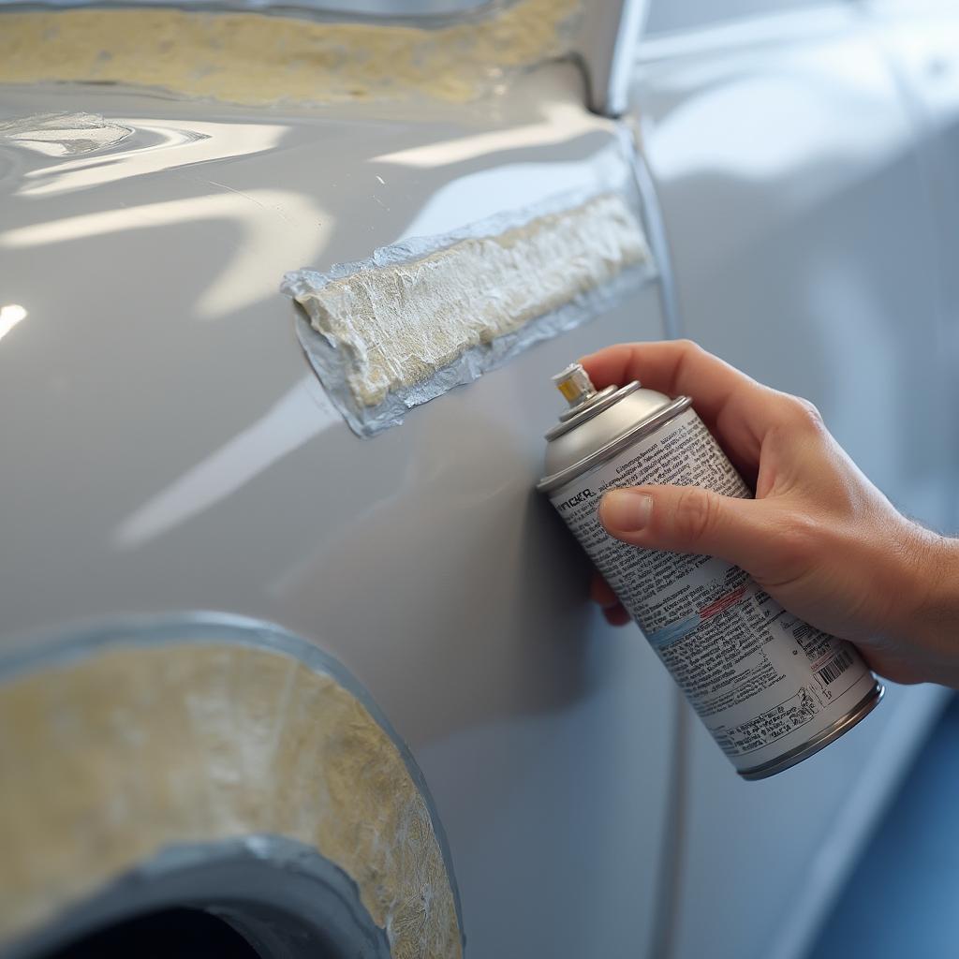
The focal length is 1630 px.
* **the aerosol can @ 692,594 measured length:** 17 cm
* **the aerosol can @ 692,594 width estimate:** 6 cm
